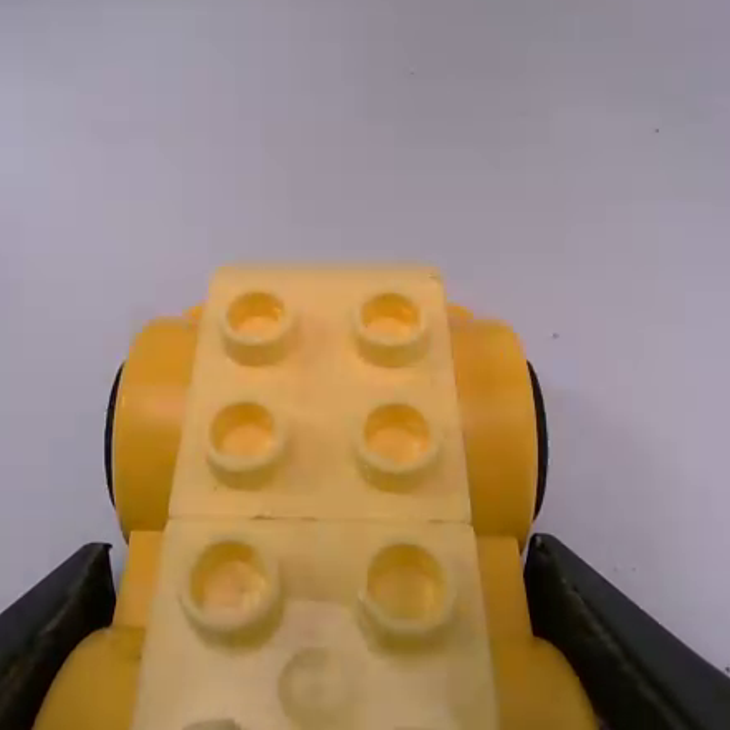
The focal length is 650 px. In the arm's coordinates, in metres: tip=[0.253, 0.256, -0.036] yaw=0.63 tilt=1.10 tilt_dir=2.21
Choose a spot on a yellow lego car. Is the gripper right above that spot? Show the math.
Yellow lego car: pixel (318, 472)
Spot straight below the gripper: (321, 578)
Gap right in the image ~ 0.000 m
Gap up in the image ~ 0.000 m
Image right, in the arm's axes = (cos(yaw), sin(yaw)) = (cos(0.63), sin(0.63)) = (0.808, 0.589)
Image up, in the arm's axes = (-sin(yaw), cos(yaw)) = (-0.589, 0.808)
Move = gap right * image right + gap up * image up = 0.000 * (0.808, 0.589) + 0.000 * (-0.589, 0.808) = (0.000, 0.000) m
New position = tip + move = (0.253, 0.256) + (0.000, 0.000) = (0.253, 0.256) m
Distance to move = sqrt(0.000**2 + 0.000**2) = 0.000 m
Lined up (within 0.02 m)? 0.000 < 0.02, so yes
